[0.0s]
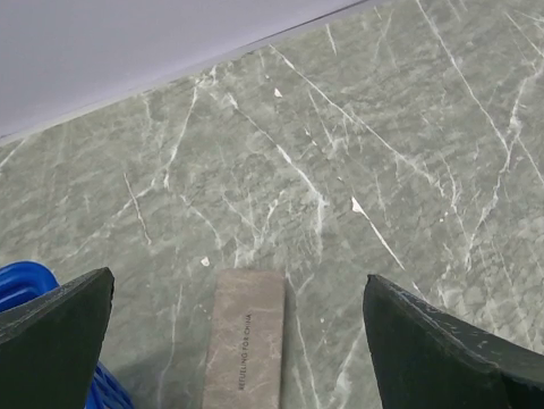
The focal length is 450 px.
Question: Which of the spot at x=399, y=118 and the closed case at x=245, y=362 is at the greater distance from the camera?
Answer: spot at x=399, y=118

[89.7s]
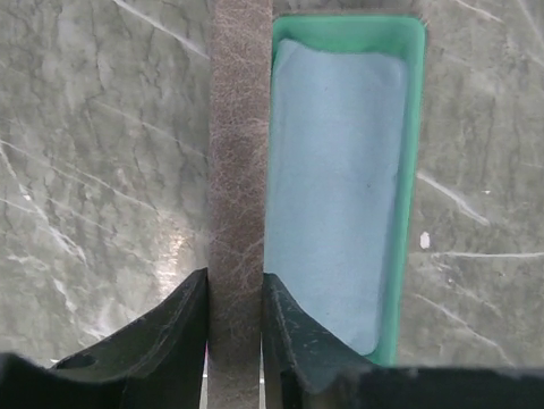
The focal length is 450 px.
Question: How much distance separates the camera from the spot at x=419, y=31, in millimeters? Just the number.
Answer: 194

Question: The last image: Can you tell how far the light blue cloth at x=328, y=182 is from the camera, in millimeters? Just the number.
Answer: 200

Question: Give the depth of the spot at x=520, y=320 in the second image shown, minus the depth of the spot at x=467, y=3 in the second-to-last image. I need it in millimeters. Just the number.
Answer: -441

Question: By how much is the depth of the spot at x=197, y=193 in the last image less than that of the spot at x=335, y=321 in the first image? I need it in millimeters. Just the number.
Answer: 218

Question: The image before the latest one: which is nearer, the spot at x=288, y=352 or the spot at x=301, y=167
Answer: spot at x=288, y=352

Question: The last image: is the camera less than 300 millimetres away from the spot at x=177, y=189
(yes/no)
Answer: Yes.

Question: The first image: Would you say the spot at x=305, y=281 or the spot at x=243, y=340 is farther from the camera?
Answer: spot at x=305, y=281

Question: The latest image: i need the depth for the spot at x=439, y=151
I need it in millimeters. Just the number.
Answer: 217

